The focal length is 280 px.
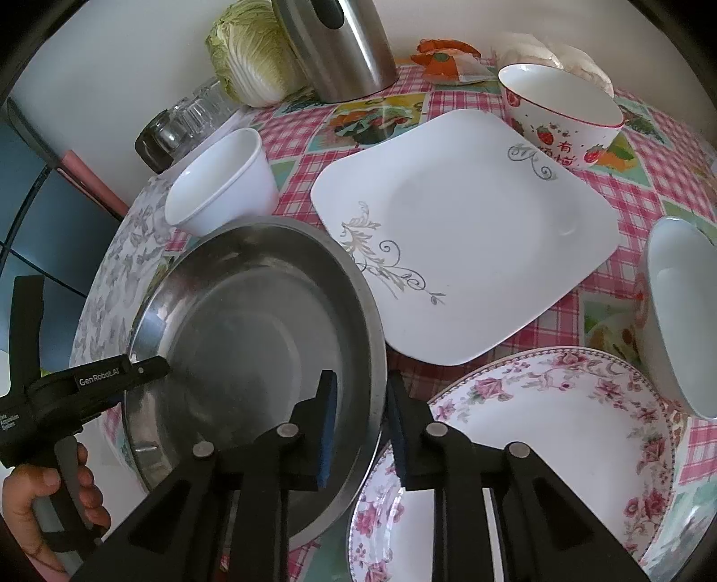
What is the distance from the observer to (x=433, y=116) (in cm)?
22.3

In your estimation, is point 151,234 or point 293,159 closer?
point 293,159

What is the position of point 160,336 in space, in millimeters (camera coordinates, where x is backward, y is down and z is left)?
(-207, 27, 183)

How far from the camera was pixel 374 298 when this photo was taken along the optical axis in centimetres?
14.0

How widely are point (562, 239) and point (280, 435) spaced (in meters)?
0.178

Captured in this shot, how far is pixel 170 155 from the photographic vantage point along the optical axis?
0.400 m

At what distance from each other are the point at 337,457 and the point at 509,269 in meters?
0.143

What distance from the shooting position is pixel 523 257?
14.1cm

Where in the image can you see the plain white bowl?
[224, 179]

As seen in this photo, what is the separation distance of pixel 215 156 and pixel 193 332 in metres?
0.181

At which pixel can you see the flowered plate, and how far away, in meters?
(560,425), 0.101 meters

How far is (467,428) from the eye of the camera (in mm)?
116

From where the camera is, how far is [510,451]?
0.213 ft

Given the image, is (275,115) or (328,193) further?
(275,115)

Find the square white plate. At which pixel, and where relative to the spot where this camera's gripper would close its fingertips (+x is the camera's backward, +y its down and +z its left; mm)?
(466, 233), offset (-30, -83, -68)

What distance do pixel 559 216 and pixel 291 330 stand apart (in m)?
0.194

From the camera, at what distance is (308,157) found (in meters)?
0.250

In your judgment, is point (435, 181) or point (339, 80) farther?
point (339, 80)

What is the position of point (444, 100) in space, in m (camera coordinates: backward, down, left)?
(-0.229, -0.228, -0.096)

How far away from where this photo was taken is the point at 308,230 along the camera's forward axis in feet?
0.536

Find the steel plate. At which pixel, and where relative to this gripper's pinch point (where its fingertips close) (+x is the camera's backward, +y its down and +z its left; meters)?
(251, 323), offset (-0.062, -0.025, 0.078)
